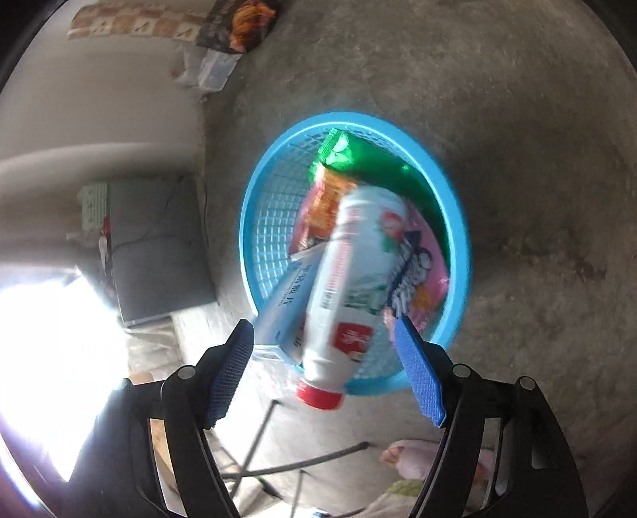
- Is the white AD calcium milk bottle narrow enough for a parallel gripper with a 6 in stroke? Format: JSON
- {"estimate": true}
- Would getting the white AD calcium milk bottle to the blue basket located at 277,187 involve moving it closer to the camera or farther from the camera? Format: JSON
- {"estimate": "farther"}
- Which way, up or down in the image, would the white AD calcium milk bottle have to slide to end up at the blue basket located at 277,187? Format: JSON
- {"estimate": "up"}
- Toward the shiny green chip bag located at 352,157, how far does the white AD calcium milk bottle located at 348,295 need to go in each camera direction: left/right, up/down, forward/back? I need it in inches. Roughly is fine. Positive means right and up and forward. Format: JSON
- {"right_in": 0, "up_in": 5, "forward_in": 1}
